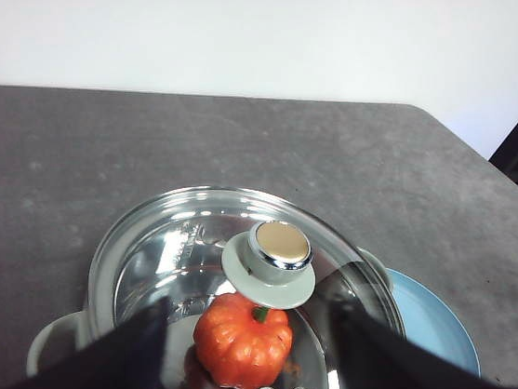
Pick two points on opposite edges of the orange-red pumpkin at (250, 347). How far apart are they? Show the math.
True span ≈ 7.5 cm
Edges: (196, 326), (285, 362)
Span in the image = √((285 - 196)² + (362 - 326)²) = 96 px
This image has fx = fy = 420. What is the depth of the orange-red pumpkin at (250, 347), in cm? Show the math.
Distance = focal length · true span / span in the image = 420 · 7.5 / 96 = 32.8 cm
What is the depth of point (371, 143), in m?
0.88
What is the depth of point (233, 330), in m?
0.33
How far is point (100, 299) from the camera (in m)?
0.28
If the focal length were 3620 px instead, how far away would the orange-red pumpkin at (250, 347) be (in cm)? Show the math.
Distance = focal length · true span / span in the image = 3620 · 7.5 / 96 = 282.8 cm
